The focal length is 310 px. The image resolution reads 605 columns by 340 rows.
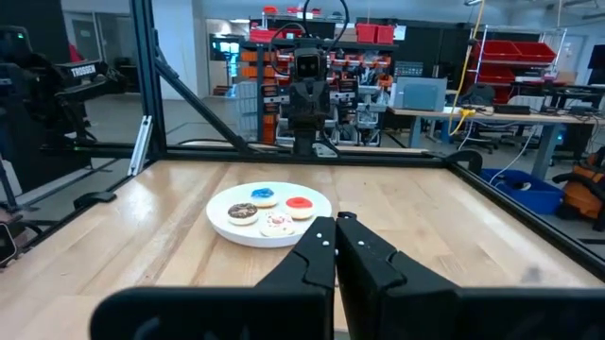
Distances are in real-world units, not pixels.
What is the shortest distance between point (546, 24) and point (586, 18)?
1.477 feet

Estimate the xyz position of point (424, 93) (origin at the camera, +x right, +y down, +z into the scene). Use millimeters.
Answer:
(935, -600, 2354)

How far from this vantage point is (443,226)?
0.49 m

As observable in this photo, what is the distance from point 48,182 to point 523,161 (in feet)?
15.87

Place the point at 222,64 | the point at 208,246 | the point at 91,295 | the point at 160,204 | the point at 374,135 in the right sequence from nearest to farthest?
the point at 91,295
the point at 208,246
the point at 160,204
the point at 374,135
the point at 222,64

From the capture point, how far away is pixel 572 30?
14.022 feet

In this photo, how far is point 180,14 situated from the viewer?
4.49 metres

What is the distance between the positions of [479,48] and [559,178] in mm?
1690

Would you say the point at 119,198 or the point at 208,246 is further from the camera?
the point at 119,198

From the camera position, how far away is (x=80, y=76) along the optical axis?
2.038 ft

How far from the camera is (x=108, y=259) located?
14.91 inches

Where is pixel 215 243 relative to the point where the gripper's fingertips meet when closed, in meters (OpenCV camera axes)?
(-0.133, 0.080, 0.311)

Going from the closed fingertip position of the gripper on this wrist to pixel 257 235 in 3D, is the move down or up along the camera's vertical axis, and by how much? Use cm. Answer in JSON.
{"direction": "down", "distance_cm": 7.2}

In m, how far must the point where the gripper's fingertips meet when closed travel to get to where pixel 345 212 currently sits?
0.41

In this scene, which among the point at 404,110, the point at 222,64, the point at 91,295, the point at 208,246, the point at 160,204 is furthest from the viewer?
the point at 222,64

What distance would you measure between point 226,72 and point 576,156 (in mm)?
4651

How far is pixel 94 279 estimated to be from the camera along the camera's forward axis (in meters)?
0.34

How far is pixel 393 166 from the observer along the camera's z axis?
30.94 inches

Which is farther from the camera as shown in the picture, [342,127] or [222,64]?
[222,64]

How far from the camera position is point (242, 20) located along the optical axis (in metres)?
4.45

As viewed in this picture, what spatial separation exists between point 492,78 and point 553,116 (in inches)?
43.60

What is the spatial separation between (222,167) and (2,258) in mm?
420

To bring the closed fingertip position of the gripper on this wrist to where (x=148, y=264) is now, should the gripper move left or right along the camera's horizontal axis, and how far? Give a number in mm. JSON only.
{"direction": "left", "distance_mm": 200}

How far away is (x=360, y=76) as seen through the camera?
96.44 inches

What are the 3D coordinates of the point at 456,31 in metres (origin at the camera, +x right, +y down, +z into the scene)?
(2.060, -1.896, 4.103)

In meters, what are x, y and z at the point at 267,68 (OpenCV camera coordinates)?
(-0.341, -0.953, 2.820)

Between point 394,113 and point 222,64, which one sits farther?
point 222,64
